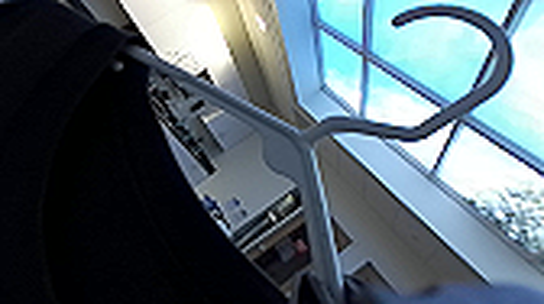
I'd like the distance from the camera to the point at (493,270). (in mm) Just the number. 3044
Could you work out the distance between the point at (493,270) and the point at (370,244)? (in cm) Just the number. 145.5
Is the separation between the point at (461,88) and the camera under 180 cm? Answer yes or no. no
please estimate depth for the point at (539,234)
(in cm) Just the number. 276.2
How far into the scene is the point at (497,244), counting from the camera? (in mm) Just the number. 3158
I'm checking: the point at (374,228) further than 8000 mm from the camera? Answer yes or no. no
